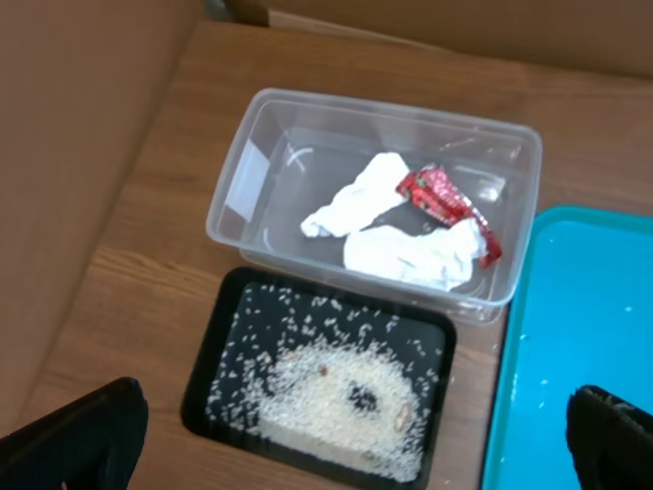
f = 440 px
1. The gripper tips — how far from the red wrapper at pixel (426, 188)? Tell me briefly.
approx 0.431 meters
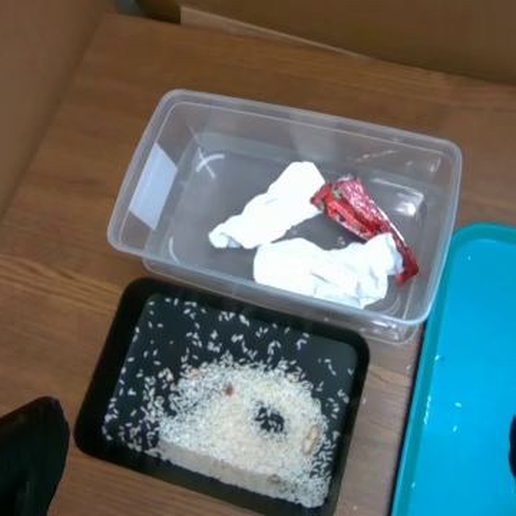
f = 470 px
2. The gripper tips — how far from the red wrapper at pixel (341, 199)? Tell me briefly.
approx 0.429 meters
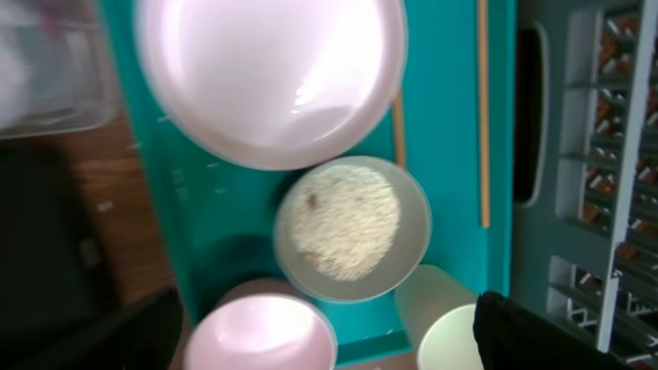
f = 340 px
3. The gripper tips — how far from the small white cup at pixel (435, 301)? Tell me briefly.
approx 0.195 meters
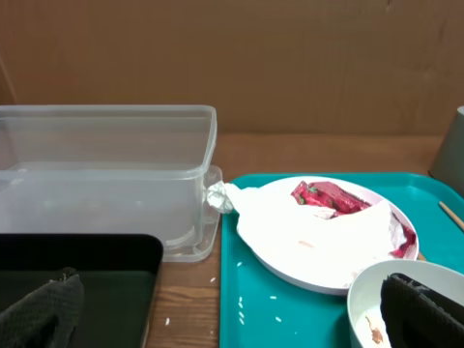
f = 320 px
4. The gripper tips — how far from the bowl at pixel (452, 284)? Tell me briefly.
approx 0.234 meters
